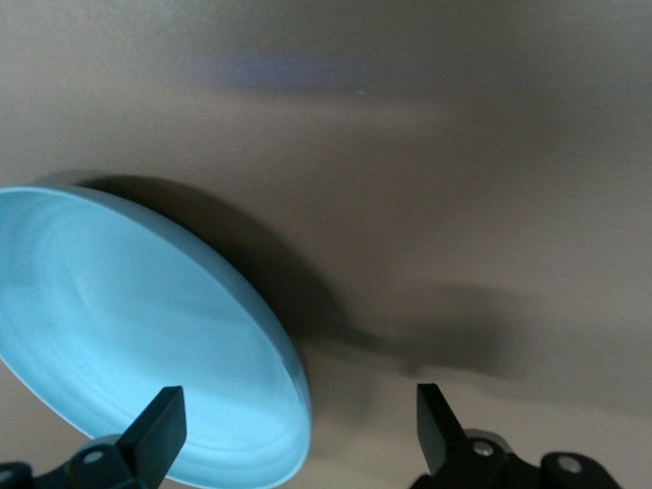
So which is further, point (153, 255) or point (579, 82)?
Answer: point (153, 255)
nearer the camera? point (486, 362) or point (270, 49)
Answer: point (270, 49)
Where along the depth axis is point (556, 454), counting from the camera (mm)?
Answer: 99
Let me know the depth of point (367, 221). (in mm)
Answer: 138
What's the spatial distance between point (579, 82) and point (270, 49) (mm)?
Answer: 84
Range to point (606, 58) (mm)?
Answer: 93
